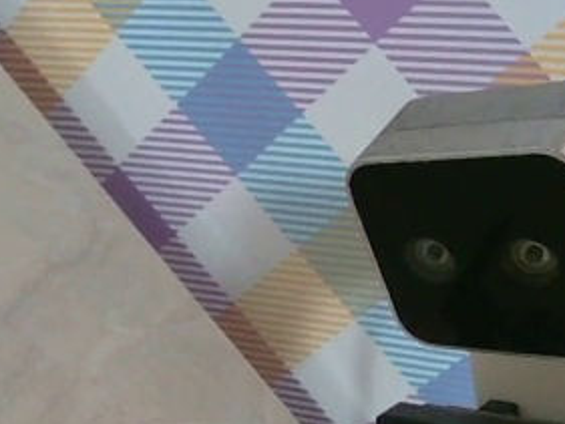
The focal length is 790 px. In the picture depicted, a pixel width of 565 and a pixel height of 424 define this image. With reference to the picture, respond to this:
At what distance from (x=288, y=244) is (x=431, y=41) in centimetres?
22.0

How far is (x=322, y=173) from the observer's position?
0.73 metres

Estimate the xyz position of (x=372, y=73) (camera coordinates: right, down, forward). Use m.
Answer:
(0.077, -0.117, 0.696)

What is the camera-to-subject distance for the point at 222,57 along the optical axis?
2.417 feet

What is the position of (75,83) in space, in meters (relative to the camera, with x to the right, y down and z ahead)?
(-0.203, -0.124, 0.791)

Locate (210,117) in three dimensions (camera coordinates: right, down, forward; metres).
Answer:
(-0.068, -0.086, 0.752)

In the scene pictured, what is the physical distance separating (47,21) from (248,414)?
429mm

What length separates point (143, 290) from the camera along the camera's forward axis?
0.66 meters

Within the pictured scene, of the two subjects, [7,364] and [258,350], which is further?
[258,350]

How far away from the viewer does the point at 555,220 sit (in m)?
0.12

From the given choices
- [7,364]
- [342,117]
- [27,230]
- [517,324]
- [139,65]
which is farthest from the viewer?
[139,65]

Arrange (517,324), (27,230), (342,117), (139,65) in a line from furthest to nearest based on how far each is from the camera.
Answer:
(139,65) > (342,117) > (27,230) > (517,324)

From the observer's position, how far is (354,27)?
69.4cm

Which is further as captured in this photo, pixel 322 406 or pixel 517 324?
pixel 322 406

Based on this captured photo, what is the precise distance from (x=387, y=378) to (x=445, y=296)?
62.0 cm

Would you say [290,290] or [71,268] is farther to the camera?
[290,290]

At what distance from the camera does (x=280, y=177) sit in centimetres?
73.9

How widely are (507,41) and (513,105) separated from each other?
559 mm

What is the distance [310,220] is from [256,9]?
192mm

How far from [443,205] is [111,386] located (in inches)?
18.13

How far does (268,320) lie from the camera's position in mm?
771

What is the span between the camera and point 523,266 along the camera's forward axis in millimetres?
129

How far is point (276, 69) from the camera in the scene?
722 mm
